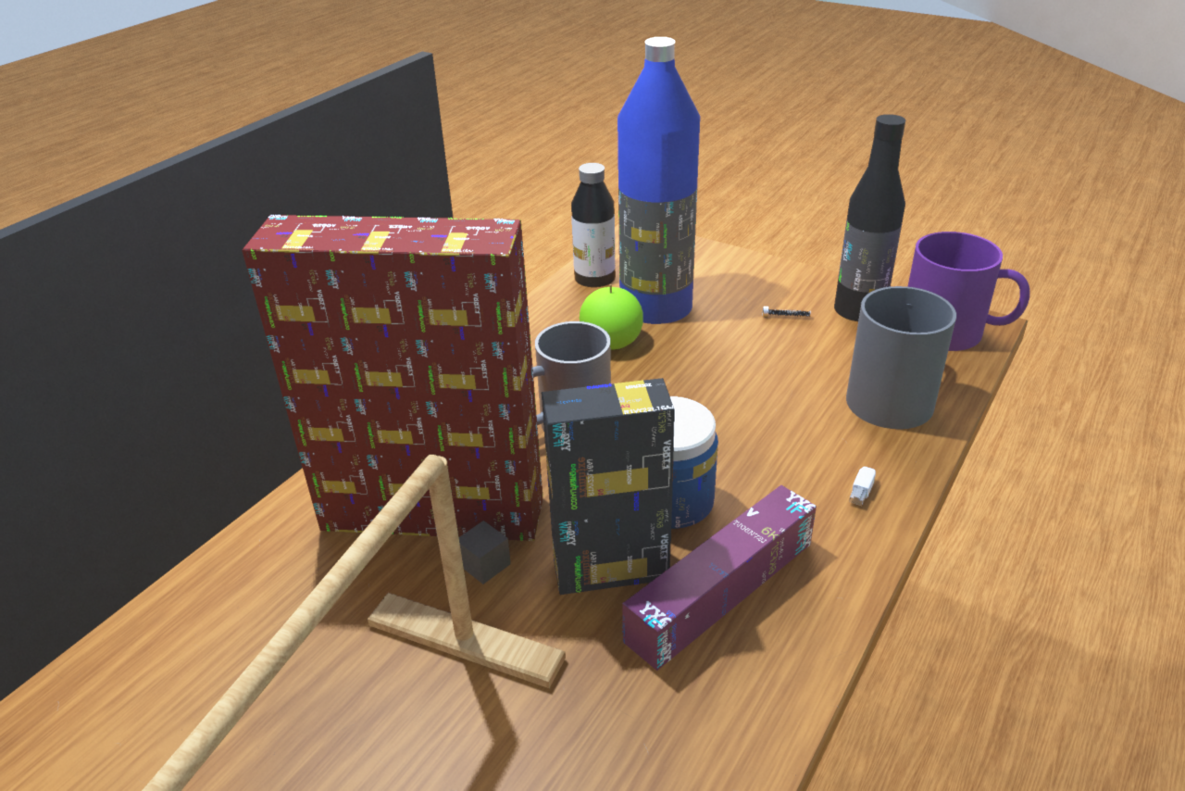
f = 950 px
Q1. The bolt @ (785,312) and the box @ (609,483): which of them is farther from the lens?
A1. It's the bolt.

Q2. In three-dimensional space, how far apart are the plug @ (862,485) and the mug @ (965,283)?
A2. Straight line: 28.6 cm.

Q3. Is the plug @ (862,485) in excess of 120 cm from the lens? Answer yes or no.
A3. No

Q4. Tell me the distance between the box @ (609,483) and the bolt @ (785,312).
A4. Close to 47.7 cm.

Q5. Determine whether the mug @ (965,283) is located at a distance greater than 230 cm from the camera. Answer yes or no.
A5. No

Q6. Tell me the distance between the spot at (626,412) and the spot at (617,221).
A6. Somewhere around 247.2 cm.

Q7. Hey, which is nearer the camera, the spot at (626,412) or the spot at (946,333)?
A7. The spot at (626,412) sits closer.

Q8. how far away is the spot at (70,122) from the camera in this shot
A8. 395.7 cm from the camera.

